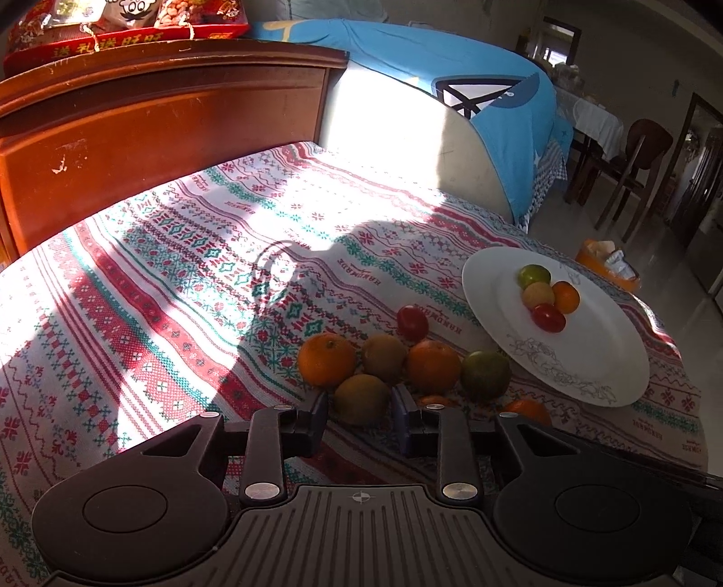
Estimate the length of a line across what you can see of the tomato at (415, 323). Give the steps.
Actual size ≈ 2.1 cm
Edge pixels: (397, 326), (428, 322)
Size in the image = √((428 - 397)² + (326 - 322)²) = 31 px
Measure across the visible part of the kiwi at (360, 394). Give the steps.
Actual size ≈ 2.6 cm
Edge pixels: (357, 426), (363, 375)
Size in the image = √((363 - 357)² + (426 - 375)²) = 51 px
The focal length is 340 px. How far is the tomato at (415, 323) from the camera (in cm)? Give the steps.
Distance from the camera = focal length · actual size / size in the image = 340 · 2.1 / 31 = 23.0 cm
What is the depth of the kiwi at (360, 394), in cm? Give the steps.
Distance from the camera = focal length · actual size / size in the image = 340 · 2.6 / 51 = 17.3 cm
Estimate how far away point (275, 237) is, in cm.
27.3
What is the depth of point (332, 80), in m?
0.423
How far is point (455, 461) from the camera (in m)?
0.072
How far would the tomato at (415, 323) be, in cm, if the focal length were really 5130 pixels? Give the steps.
Distance from the camera = focal length · actual size / size in the image = 5130 · 2.1 / 31 = 347.5 cm
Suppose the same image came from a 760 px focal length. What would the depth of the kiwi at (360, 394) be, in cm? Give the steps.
Distance from the camera = focal length · actual size / size in the image = 760 · 2.6 / 51 = 38.7 cm
